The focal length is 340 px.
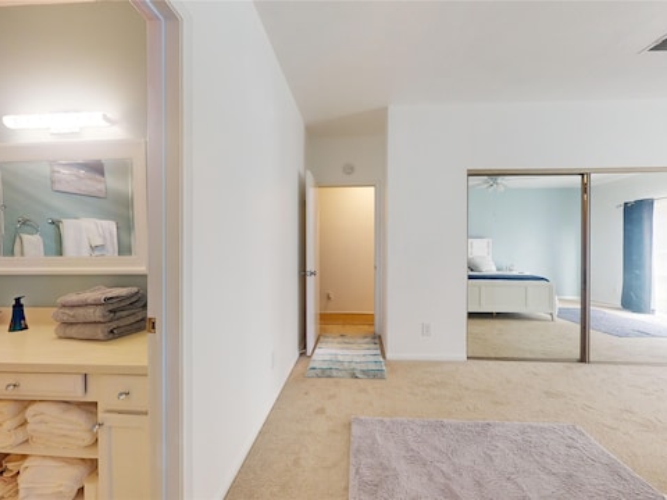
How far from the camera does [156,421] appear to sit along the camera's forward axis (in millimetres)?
1187

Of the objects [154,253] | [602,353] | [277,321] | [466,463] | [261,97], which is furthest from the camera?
[602,353]

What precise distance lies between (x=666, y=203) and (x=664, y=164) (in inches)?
14.9

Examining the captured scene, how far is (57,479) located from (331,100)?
10.5 feet

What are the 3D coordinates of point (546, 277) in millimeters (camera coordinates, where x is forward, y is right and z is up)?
(3553, 2231, -281)

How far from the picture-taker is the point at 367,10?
6.64 ft

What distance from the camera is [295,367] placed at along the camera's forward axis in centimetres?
325

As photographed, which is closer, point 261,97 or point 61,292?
point 61,292

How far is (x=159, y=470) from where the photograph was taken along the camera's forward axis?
3.88ft

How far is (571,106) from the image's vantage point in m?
3.29

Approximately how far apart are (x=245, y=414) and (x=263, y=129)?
1.72 metres

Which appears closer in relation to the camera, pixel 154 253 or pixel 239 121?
pixel 154 253

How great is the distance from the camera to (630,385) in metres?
2.78

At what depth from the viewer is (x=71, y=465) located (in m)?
1.38

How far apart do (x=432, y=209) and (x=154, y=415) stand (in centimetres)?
293

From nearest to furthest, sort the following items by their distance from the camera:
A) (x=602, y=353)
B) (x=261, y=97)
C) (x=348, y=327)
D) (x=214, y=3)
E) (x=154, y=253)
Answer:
(x=154, y=253)
(x=214, y=3)
(x=261, y=97)
(x=602, y=353)
(x=348, y=327)

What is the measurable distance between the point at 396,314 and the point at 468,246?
1.01 m

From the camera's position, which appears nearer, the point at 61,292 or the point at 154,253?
the point at 154,253

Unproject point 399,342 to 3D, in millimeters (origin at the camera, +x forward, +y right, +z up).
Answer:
(3448, 667, -926)

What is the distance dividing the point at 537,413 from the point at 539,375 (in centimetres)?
82

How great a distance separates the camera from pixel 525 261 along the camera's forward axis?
3.55 metres

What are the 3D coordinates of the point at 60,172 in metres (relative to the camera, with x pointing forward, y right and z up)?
(1.80, -1.40, 0.40)

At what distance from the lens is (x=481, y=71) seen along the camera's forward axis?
2.76 metres
